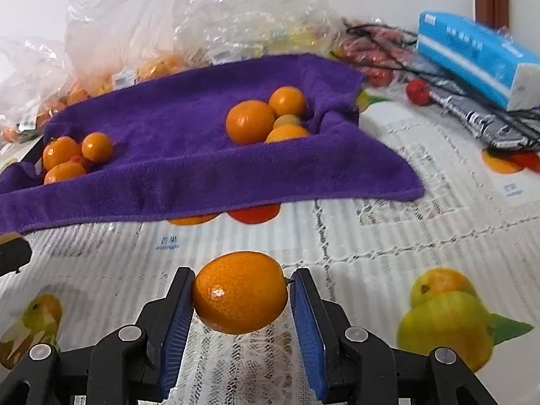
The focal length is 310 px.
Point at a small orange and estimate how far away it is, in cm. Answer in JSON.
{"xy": [238, 290], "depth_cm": 9.9}
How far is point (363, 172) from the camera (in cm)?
18.0
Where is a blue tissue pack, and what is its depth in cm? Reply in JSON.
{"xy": [453, 35], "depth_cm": 23.8}
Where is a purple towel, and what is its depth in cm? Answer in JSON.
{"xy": [175, 162], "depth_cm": 19.3}
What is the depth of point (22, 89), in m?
0.363
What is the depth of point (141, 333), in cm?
7.6
